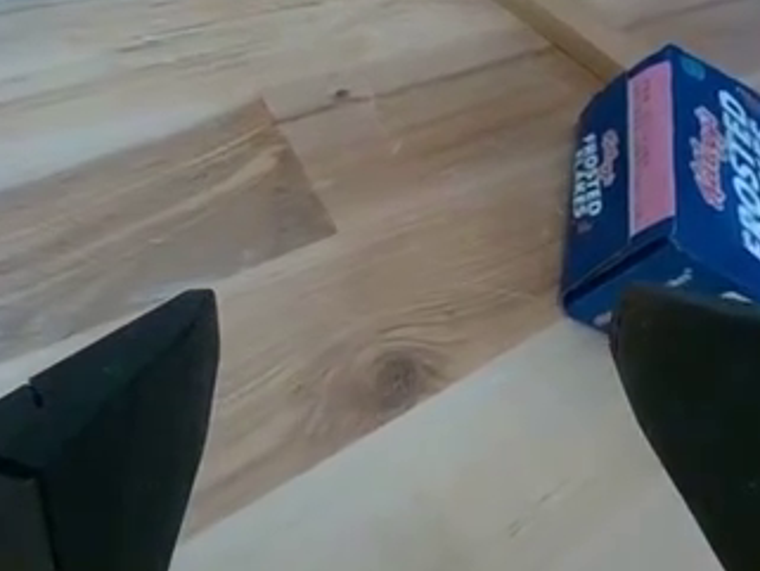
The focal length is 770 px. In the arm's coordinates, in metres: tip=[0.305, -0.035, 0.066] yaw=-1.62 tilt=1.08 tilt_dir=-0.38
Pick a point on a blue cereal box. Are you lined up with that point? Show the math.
Blue cereal box: at (728, 204)
Spot straight below the gripper: (238, 441)
Gap right in the picture ≈ 0.099 m
Gap up in the picture ≈ 0.059 m
Picture right, in the arm's axes = (cos(yaw), sin(yaw)) = (cos(-1.62), sin(-1.62)) = (-0.049, -0.999)
Picture up, in the arm's axes = (-sin(yaw), cos(yaw)) = (0.999, -0.049)
Move = gap right × picture right + gap up × picture up = 0.099 × (-0.049, -0.999) + 0.059 × (0.999, -0.049) = (0.054, -0.102) m
Goal = tip + move = (0.305, -0.035) + (0.054, -0.102) = (0.359, -0.137) m
Length of the move = √(0.054² + (-0.102)²) = 0.115 m
Lined up (within 0.02 m)? 0.115 ≥ 0.02, so no
